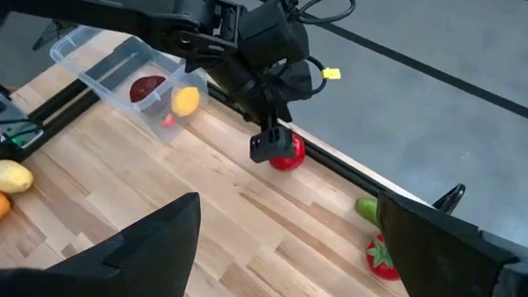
Moving straight along its axis, the tool tip reaches the level of the red tomato at (378, 256) after 26.9 centimeters.
I need to move sideways to line up with the red tomato at (378, 256), and the move is 15.3 centimeters to the right.
For the arm to point straight at the red tomato at (378, 256), its up/down shift in the gripper's own frame is 24.3 centimeters down.
